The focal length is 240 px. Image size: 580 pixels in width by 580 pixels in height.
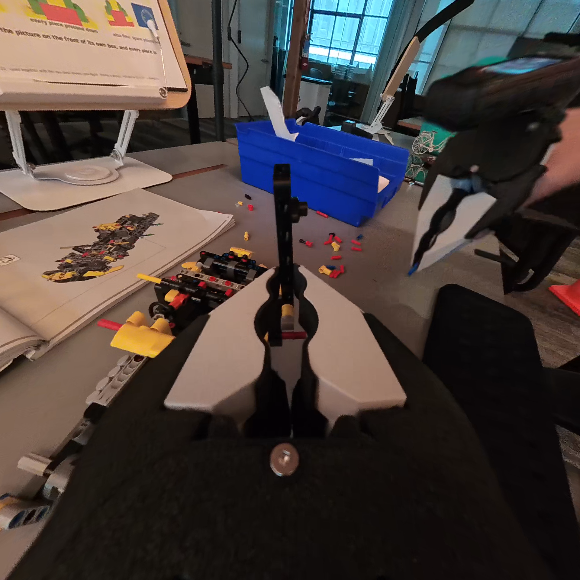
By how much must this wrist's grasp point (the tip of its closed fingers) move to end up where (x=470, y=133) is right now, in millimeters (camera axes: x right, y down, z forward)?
(165, -128, 70)

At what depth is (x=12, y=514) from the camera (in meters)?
0.11

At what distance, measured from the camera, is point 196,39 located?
11.480 feet

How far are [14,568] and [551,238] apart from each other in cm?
110.1

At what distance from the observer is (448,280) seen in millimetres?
347

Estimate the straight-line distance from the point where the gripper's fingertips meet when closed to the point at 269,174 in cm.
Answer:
37.5

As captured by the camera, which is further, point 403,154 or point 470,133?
point 403,154

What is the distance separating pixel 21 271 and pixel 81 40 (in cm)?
28.8

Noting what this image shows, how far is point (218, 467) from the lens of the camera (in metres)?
0.05

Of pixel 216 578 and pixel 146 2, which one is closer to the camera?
pixel 216 578

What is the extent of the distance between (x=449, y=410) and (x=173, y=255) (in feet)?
1.01

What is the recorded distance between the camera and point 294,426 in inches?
7.02

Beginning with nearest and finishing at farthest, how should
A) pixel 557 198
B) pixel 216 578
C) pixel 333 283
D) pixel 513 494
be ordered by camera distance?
pixel 216 578 < pixel 513 494 < pixel 333 283 < pixel 557 198

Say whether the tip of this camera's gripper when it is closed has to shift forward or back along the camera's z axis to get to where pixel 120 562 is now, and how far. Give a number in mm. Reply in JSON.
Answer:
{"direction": "back", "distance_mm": 115}

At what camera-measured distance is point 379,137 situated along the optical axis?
1222 millimetres

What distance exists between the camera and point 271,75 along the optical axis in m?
4.89

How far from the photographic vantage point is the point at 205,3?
3451 millimetres

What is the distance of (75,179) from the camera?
1.298 ft

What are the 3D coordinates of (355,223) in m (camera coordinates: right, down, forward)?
(0.115, -0.116, 0.426)

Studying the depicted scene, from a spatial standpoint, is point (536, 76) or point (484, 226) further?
point (484, 226)

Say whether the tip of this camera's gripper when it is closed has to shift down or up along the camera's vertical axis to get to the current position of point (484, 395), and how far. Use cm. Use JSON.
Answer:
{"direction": "down", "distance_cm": 9.9}

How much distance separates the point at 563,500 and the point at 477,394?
66 millimetres

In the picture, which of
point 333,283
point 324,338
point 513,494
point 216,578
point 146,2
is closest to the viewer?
point 216,578

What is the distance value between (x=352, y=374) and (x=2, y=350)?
0.23m

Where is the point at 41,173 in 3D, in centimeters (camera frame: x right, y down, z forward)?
(-40.4, -18.9, 39.5)

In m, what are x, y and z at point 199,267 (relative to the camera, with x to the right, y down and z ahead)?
(-0.094, -0.023, 0.253)

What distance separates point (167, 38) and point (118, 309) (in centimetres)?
42.7
